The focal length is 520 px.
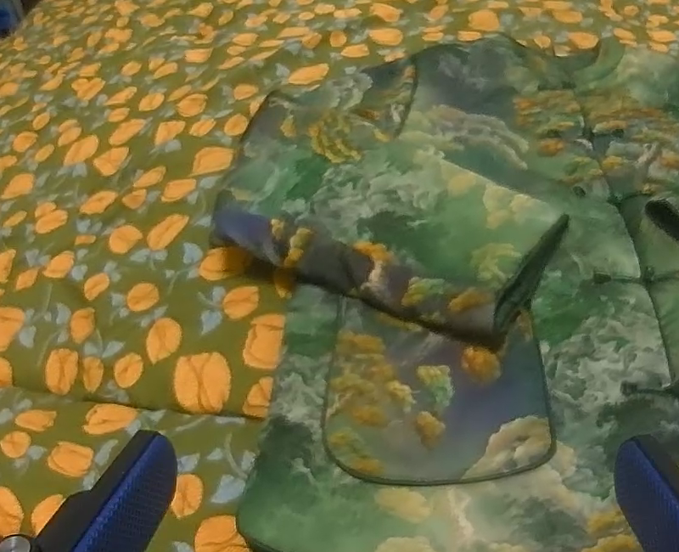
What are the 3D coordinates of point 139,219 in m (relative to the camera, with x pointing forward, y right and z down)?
(0.478, -0.194, -0.055)

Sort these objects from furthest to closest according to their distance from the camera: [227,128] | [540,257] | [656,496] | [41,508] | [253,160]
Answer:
[227,128] → [253,160] → [540,257] → [41,508] → [656,496]

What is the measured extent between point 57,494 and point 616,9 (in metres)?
0.96

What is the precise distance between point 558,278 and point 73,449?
375mm

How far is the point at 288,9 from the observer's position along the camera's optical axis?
0.77m

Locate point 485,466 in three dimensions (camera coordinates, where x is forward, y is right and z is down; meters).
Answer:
(0.274, 0.081, 0.108)

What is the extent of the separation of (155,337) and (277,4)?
64.3 cm

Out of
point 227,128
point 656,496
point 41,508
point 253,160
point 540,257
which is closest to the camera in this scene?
point 656,496

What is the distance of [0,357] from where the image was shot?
38.6 centimetres

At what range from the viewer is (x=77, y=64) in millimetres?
766

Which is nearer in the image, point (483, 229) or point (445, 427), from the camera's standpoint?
point (445, 427)

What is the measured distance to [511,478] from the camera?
267 mm

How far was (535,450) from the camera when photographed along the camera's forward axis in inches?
10.92

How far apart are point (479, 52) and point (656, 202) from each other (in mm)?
293

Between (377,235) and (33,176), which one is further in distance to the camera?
(33,176)

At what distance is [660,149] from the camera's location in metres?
0.44

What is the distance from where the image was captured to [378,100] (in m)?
0.51

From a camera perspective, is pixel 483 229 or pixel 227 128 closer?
pixel 483 229

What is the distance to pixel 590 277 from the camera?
1.177 ft

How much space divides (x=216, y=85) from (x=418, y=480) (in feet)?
1.73

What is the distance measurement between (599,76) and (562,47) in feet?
0.33

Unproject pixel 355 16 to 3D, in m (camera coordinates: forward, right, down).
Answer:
(0.720, 0.016, -0.391)

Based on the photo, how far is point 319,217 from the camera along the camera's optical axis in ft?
1.26
